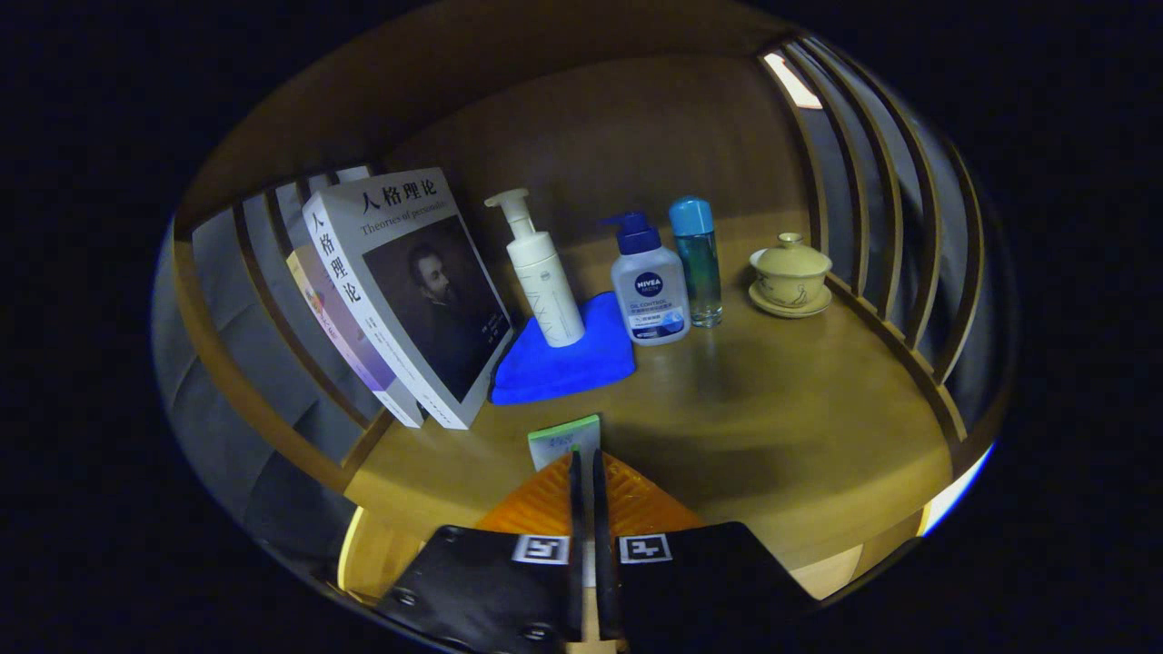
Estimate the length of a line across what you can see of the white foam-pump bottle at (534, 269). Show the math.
Actual size ≈ 4.3 cm
Edges: (516, 277), (559, 259)
Apparent size = √((559 - 516)² + (277 - 259)²) = 47 px
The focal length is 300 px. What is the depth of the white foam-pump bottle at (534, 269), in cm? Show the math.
Distance from the camera = focal length × actual size / apparent size = 300 × 4.3 / 47 = 27.4 cm
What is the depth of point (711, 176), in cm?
25.6
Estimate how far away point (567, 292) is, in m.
0.276
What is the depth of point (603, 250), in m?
0.334
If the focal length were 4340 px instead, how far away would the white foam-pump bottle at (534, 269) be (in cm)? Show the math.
Distance from the camera = focal length × actual size / apparent size = 4340 × 4.3 / 47 = 397.1 cm
